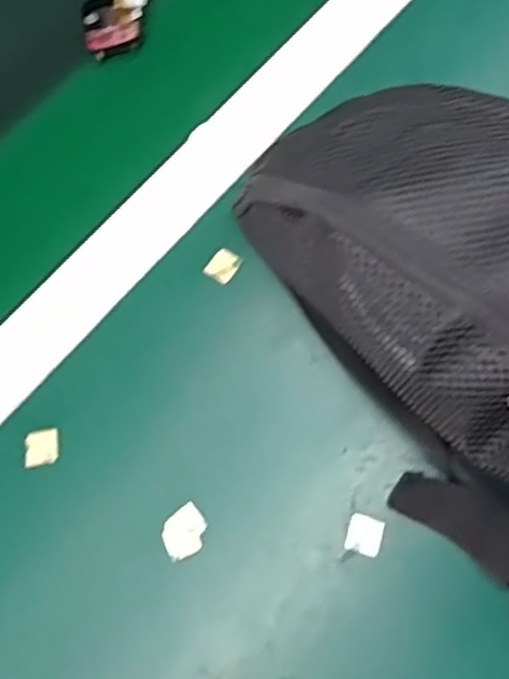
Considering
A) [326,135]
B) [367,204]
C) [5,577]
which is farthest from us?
[5,577]

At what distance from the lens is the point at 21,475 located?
40.0 cm

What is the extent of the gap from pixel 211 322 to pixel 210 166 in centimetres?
9.9

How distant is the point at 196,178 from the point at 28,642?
25.6cm

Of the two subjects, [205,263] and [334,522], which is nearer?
[334,522]

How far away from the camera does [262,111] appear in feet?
1.437

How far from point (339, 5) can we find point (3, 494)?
1.141 feet

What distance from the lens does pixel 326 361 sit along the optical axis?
38.8 cm

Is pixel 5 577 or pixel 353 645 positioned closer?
pixel 353 645

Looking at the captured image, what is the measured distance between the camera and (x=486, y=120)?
33.0 cm

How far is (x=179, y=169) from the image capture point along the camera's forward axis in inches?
17.19

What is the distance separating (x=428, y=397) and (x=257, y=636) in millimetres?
140

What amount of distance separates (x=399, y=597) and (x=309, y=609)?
0.141 ft

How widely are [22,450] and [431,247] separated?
0.237 m

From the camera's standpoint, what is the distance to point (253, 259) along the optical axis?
405mm

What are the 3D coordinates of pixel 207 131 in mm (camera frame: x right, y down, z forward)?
(-29, -128, 439)

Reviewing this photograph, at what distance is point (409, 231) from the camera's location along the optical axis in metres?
0.312

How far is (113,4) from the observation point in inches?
18.19

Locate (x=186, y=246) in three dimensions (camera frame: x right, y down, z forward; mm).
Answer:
(-38, -54, 415)

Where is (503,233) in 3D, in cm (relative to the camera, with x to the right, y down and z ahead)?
(10.8, -4.6, 30.2)

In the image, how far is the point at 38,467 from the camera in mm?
401

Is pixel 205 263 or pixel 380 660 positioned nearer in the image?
pixel 380 660

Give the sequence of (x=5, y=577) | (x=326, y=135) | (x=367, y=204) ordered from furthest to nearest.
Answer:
(x=5, y=577) > (x=326, y=135) > (x=367, y=204)
